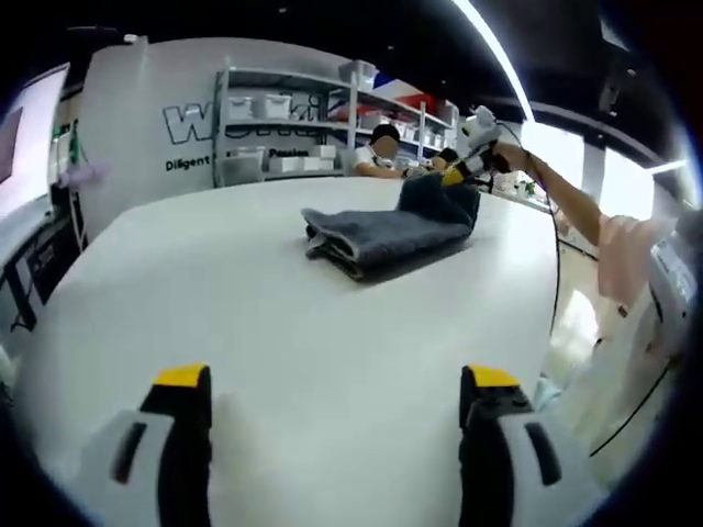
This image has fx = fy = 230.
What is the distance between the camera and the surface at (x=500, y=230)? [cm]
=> about 52.4 cm
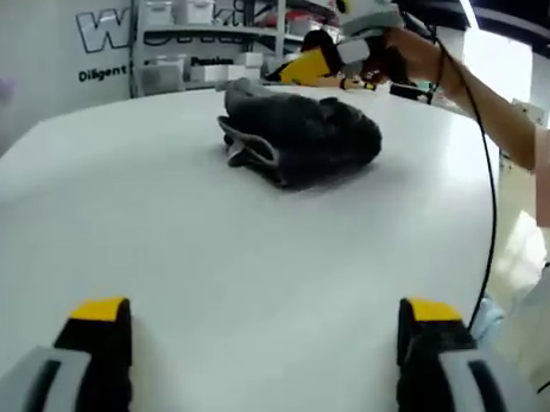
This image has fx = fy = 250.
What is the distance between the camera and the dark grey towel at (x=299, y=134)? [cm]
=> about 23.5 cm
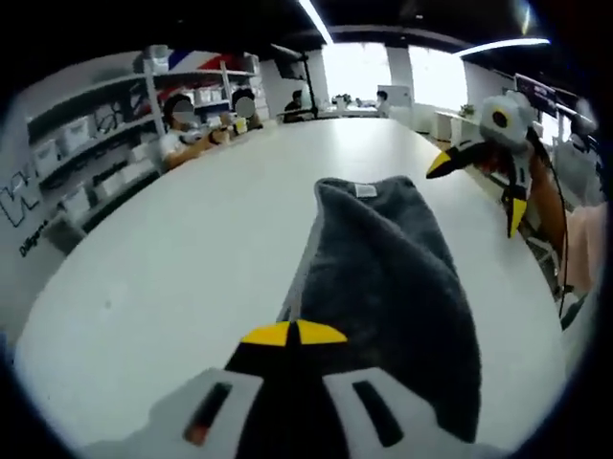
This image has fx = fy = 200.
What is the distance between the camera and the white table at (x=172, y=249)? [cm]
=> about 27.2 cm
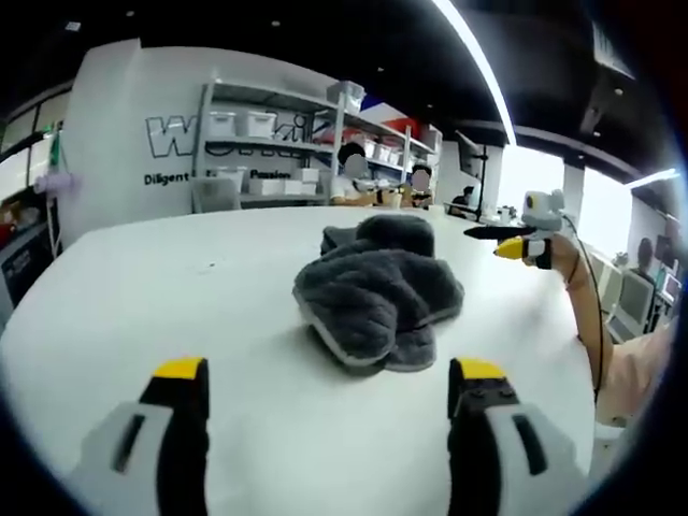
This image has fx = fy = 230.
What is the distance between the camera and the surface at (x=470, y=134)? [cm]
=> about 434.6 cm
